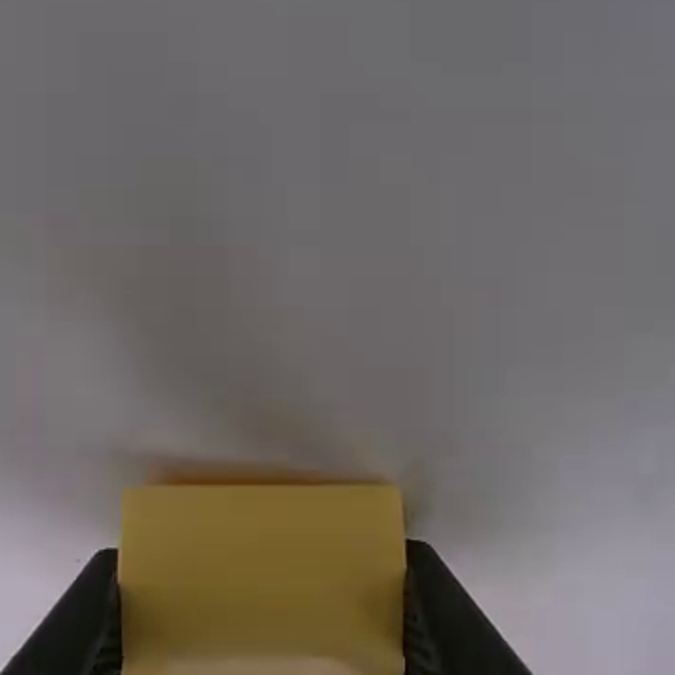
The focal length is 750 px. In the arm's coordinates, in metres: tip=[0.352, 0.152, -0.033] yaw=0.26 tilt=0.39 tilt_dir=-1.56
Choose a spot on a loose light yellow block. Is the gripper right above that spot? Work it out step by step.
Loose light yellow block: at (263, 594)
Where the gripper would land: (266, 588)
Gap right in the image ≈ 0.000 m
Gap up in the image ≈ 0.013 m
Image right, in the arm's axes = (cos(yaw), sin(yaw)) = (cos(0.26), sin(0.26)) = (0.966, 0.257)
Image up, in the arm's axes = (-sin(yaw), cos(yaw)) = (-0.257, 0.966)
Move = gap right * image right + gap up * image up = 0.000 * (0.966, 0.257) + 0.013 * (-0.257, 0.966) = (-0.003, 0.013) m
Target = tip + move = (0.352, 0.152) + (-0.003, 0.013) = (0.349, 0.165) m
Distance to move = sqrt((-0.003)^2 + 0.013^2) = 0.013 m
Lined up (within 0.02 m)? 0.013 < 0.02, so yes
